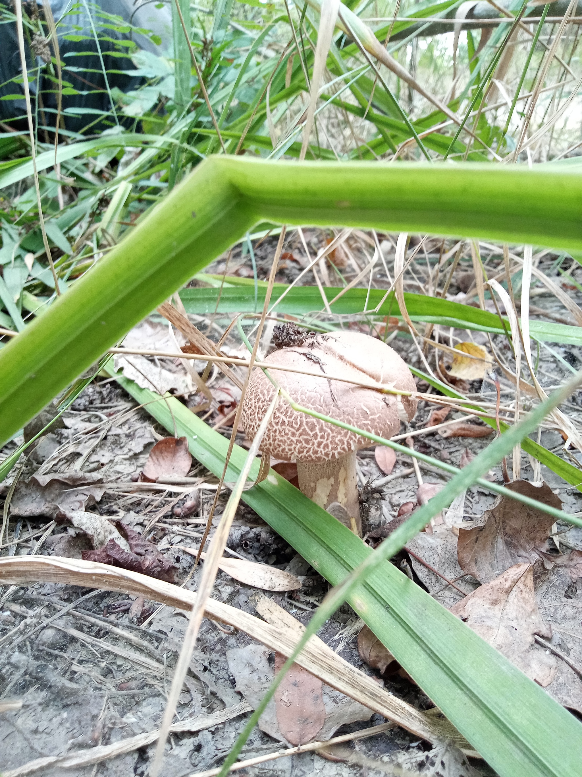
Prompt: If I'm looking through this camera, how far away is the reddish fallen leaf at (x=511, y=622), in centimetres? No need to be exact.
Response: Its depth is about 17 cm.

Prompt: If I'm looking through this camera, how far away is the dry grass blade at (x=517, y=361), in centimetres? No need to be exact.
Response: Its depth is about 20 cm.

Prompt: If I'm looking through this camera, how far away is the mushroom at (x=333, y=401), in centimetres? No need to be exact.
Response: Its depth is about 19 cm.

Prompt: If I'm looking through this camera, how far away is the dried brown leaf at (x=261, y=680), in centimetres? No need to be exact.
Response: Its depth is about 17 cm.

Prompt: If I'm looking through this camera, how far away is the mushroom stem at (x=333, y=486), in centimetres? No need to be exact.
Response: Its depth is about 22 cm.

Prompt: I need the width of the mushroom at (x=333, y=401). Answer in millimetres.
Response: Around 62 mm, I'd say.

